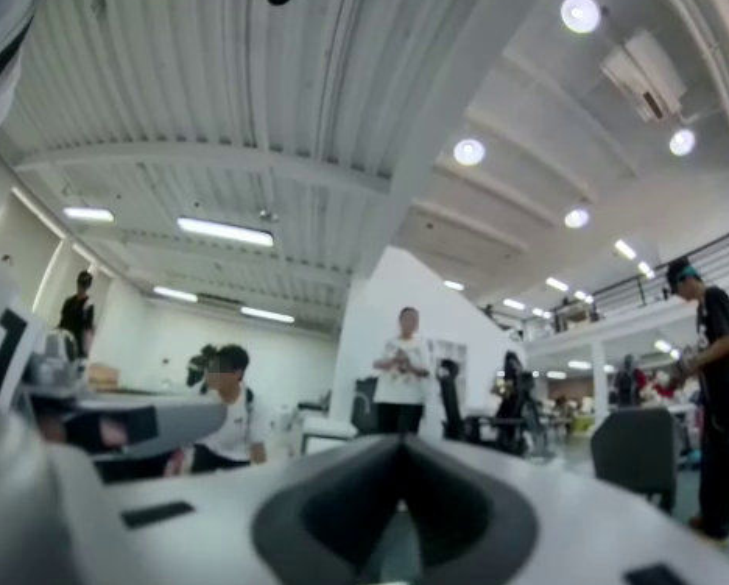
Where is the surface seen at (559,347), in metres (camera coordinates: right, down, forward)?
(5.306, 1.388, 4.935)

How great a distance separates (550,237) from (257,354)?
8.95m

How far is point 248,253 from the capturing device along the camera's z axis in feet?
11.85

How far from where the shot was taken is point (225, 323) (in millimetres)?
5529

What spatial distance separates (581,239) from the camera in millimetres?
4852

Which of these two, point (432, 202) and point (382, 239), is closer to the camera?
point (382, 239)

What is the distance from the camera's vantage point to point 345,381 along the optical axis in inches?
110.23

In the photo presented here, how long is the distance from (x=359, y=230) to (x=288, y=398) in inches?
176.12

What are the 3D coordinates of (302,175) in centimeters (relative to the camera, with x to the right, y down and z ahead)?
(-53.1, -98.3, 191.3)

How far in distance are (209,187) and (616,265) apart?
8.90 metres

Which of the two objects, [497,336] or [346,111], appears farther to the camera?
[497,336]

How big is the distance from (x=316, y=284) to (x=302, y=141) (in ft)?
9.26

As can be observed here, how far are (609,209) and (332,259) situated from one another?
6.99 meters

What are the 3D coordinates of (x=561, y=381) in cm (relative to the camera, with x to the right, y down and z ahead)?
(656.7, 288.0, 581.1)

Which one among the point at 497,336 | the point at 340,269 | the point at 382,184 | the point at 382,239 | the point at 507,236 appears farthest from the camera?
the point at 507,236

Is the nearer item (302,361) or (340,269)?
(340,269)

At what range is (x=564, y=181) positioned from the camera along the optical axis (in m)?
4.45

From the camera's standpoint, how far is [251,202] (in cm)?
253.4

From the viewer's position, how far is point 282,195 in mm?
2404

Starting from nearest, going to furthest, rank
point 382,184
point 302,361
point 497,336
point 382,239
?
point 382,184 → point 382,239 → point 497,336 → point 302,361

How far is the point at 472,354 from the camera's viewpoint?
3994 mm

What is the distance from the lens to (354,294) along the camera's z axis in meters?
3.30

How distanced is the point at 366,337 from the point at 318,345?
308.0 centimetres
